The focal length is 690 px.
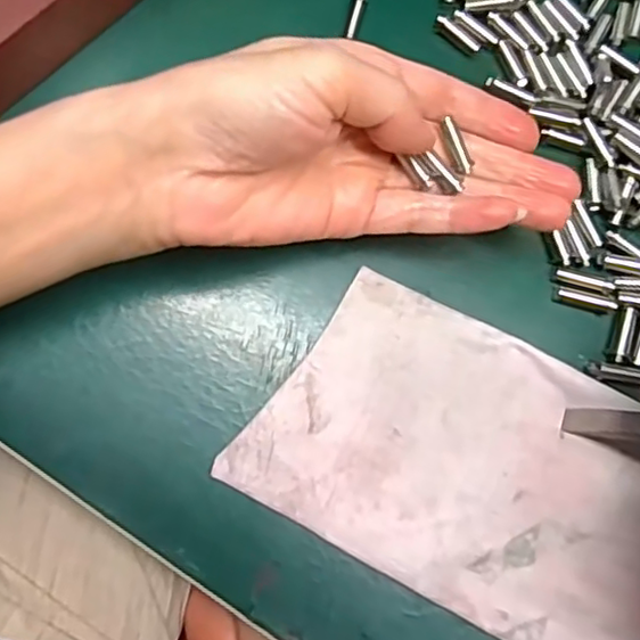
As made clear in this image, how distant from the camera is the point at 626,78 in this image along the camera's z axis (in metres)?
0.276

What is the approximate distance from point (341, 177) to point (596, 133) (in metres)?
0.109

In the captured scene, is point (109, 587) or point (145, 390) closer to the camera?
point (145, 390)

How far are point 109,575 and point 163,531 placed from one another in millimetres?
204

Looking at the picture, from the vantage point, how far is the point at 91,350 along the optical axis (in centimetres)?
24.3

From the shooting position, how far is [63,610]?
1.315ft

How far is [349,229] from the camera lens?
22.9 cm

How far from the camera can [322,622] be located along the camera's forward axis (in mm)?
242

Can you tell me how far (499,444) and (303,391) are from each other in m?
0.070

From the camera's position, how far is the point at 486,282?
26.9 cm

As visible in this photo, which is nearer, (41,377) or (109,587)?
(41,377)

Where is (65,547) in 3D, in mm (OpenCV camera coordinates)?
(-150, 128, 405)

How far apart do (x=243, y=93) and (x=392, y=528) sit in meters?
0.152

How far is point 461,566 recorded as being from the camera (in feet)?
0.808

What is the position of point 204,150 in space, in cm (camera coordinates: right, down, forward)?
(-3.4, -4.9, 19.0)

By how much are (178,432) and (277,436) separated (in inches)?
1.36

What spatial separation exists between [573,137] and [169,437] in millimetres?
189

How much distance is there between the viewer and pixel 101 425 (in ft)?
0.793

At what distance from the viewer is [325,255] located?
10.11 inches

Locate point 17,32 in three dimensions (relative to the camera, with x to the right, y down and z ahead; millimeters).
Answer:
(-106, -100, 216)
